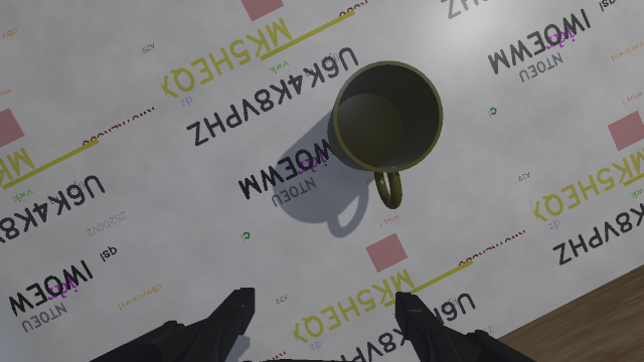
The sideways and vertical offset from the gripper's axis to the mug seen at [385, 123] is 6.5 cm right and 11.7 cm up.
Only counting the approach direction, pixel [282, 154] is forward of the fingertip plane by 17.0 cm.
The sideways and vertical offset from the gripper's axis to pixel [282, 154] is 4.8 cm left and 8.3 cm up.
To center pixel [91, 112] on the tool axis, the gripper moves 25.1 cm left and 12.7 cm up.
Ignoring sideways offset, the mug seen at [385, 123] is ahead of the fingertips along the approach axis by 17.2 cm.
